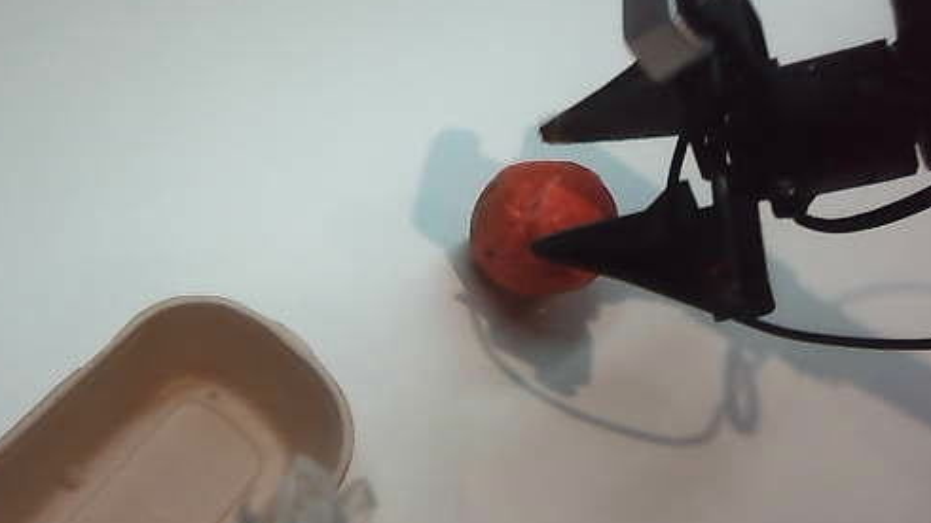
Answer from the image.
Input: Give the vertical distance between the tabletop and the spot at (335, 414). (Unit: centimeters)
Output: 4.4
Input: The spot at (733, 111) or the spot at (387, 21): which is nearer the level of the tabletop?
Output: spot at (387, 21)
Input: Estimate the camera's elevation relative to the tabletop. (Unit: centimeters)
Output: 40.0
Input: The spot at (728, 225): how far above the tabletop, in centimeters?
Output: 14.5
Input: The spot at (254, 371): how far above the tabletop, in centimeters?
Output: 2.4
